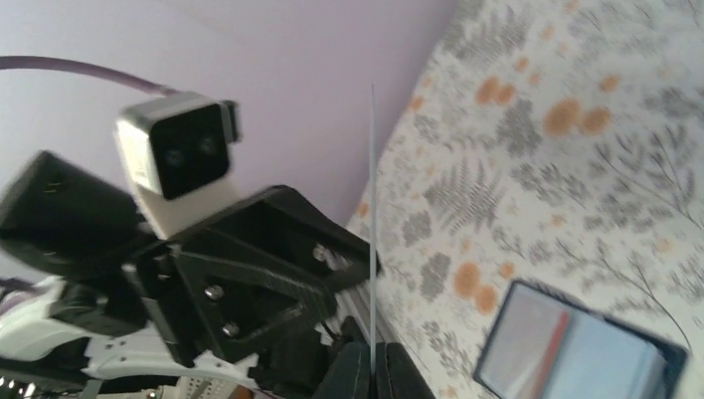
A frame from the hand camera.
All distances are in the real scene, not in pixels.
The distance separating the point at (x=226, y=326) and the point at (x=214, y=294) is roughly 0.7 inches.
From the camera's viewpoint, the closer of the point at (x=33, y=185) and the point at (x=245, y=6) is the point at (x=33, y=185).
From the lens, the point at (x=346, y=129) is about 30.5 inches away.
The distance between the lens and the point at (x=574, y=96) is 16.5 inches.
